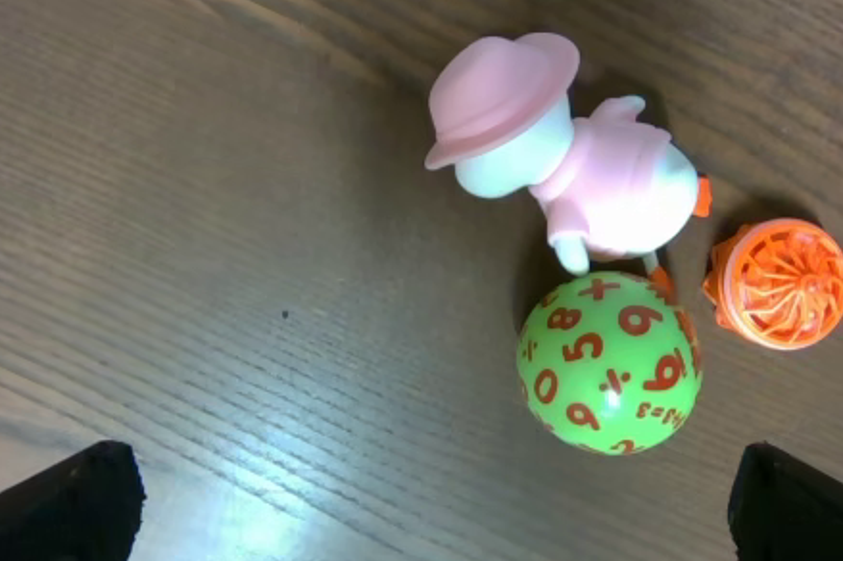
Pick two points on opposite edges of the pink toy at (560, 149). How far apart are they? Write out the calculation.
Physical size ≈ 10.3 cm
Opposite edges: (448, 67), (675, 234)
Size in pixels = √((675 - 448)² + (234 - 67)²) = 282 px
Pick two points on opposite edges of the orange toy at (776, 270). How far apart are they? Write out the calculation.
Physical size ≈ 5.1 cm
Opposite edges: (776, 219), (776, 348)
Size in pixels = 348 - 219 = 129 px
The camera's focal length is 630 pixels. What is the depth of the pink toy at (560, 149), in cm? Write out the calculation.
Depth = focal length × physical size / size in pixels = 630 × 10.3 / 282 = 23.0 cm
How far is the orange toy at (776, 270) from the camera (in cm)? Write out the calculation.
Depth = focal length × physical size / size in pixels = 630 × 5.1 / 129 = 24.9 cm
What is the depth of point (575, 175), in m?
0.226
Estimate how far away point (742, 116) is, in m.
0.268
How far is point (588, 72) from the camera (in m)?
0.264
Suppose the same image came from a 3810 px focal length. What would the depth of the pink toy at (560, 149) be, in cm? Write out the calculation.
Depth = focal length × physical size / size in pixels = 3810 × 10.3 / 282 = 139.2 cm
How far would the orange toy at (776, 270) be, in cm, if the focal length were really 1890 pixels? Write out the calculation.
Depth = focal length × physical size / size in pixels = 1890 × 5.1 / 129 = 74.7 cm
